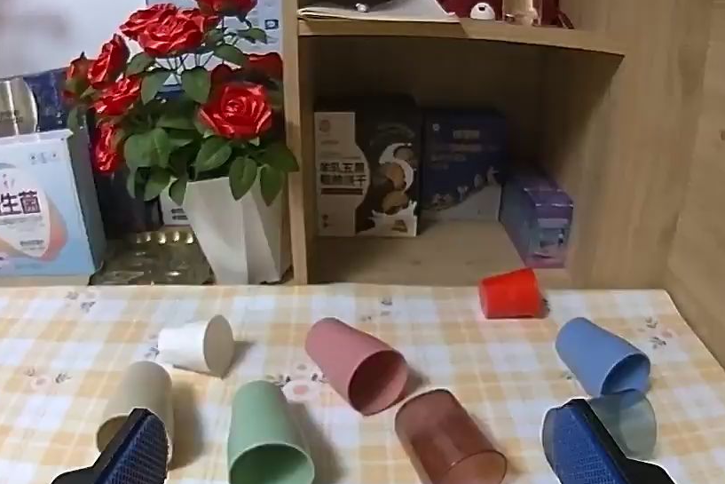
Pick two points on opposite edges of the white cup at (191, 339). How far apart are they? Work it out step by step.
True size ≈ 8.3 cm
Edges: (161, 332), (233, 350)
Size in the image = √((233 − 161)² + (350 − 332)²) = 74 px
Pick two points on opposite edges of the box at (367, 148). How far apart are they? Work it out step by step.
True size ≈ 23.1 cm
Edges: (367, 99), (367, 235)
Size in the image = 235 − 99 = 136 px
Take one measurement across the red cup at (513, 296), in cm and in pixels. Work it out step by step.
True size ≈ 7.8 cm
Edges: (481, 305), (540, 290)
Size in the image = √((540 − 481)² + (305 − 290)²) = 61 px
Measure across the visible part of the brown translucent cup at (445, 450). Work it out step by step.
True size ≈ 6.3 cm
Edges: (414, 467), (482, 431)
Size in the image = √((482 − 414)² + (467 − 431)²) = 77 px
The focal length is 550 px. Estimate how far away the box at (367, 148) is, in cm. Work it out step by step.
Depth = focal length × true size ÷ size in the image = 550 × 23.1 ÷ 136 = 93.4 cm
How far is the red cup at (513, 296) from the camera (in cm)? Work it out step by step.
Depth = focal length × true size ÷ size in the image = 550 × 7.8 ÷ 61 = 70.3 cm
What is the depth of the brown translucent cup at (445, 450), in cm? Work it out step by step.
Depth = focal length × true size ÷ size in the image = 550 × 6.3 ÷ 77 = 45.0 cm
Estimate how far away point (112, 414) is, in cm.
43.6
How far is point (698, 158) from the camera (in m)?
0.64
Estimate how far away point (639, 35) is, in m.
0.58
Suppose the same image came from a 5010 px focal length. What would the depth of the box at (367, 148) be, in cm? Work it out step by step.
Depth = focal length × true size ÷ size in the image = 5010 × 23.1 ÷ 136 = 851.0 cm
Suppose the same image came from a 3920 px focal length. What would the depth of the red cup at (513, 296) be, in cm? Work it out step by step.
Depth = focal length × true size ÷ size in the image = 3920 × 7.8 ÷ 61 = 501.2 cm
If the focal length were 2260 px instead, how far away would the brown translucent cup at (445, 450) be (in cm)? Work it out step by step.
Depth = focal length × true size ÷ size in the image = 2260 × 6.3 ÷ 77 = 184.9 cm
